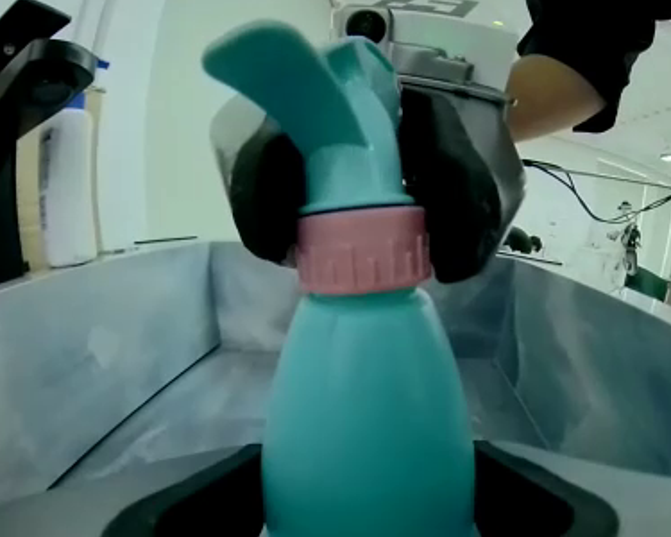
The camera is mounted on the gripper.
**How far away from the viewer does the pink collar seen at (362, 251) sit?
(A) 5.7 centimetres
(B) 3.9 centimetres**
A

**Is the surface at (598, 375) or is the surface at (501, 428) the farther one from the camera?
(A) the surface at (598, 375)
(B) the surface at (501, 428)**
B

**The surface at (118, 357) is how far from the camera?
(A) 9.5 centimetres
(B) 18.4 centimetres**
B

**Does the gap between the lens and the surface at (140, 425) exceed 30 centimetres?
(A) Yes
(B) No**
B

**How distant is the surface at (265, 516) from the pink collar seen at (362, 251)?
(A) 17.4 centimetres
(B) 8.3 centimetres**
B

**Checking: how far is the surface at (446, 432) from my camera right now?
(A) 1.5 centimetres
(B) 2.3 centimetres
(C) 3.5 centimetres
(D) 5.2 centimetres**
D

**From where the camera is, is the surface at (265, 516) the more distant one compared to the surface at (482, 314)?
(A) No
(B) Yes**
A

